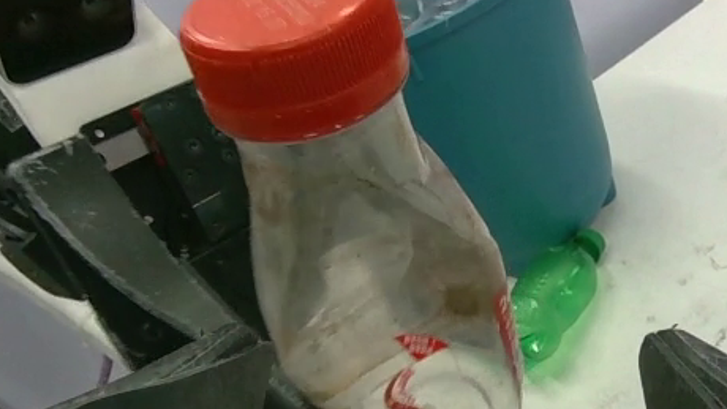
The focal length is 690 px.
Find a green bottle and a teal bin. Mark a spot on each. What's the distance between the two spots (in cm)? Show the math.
Green bottle: at (557, 285), depth ≈ 57.8 cm
Teal bin: at (501, 98), depth ≈ 53.0 cm
Difference in the image plane ≈ 15.4 cm
Depth difference = 57.8 - 53.0 = 4.8 cm
Total distance = √(difference in the image plane² + depth difference²) = √(15.4² + 4.8²) = 16.1 cm
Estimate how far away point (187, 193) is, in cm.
21.5
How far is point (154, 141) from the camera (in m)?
0.210
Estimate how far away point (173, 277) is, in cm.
18.4
